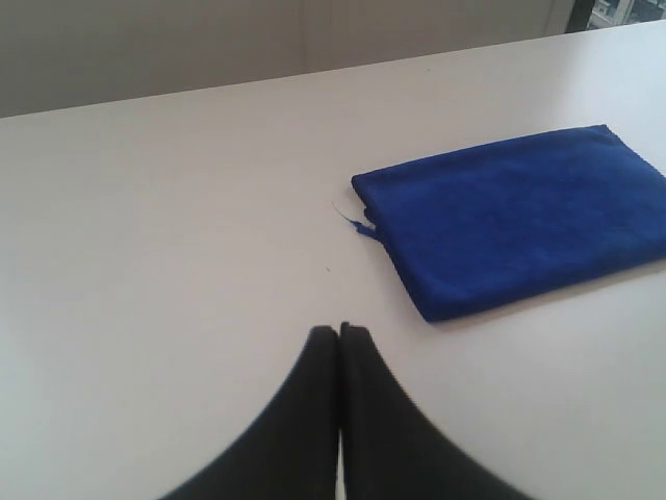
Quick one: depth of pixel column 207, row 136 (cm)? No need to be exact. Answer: Roughly 58 centimeters.
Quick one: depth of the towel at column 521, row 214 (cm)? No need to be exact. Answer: Roughly 47 centimeters.
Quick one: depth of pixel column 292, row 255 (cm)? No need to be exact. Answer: Roughly 46 centimeters.
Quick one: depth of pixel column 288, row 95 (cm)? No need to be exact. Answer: Roughly 65 centimeters.
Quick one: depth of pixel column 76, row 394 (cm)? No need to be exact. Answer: Roughly 36 centimeters.
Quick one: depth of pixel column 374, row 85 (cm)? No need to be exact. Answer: Roughly 66 centimeters.
